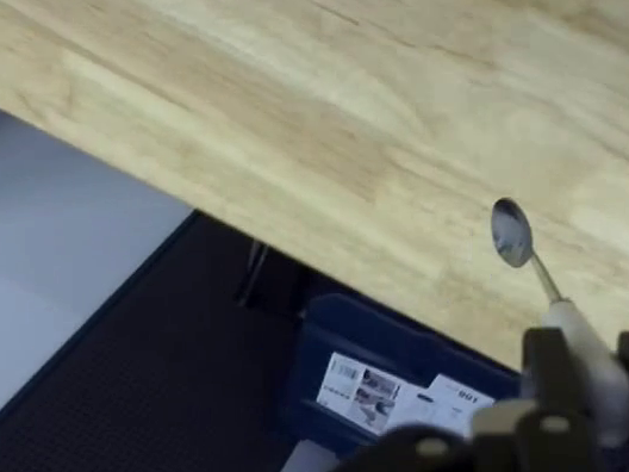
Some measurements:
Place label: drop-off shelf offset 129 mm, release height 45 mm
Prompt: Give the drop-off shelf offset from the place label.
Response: 129 mm

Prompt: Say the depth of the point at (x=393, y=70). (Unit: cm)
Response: 46.2 cm

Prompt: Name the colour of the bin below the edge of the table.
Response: The bin is dark blue.

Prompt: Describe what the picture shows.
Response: A gripper holds a spoon with a pale handle over a wooden tabletop, with a bin bearing printed labels below the table's edge.

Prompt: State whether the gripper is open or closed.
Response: Closed around a handle

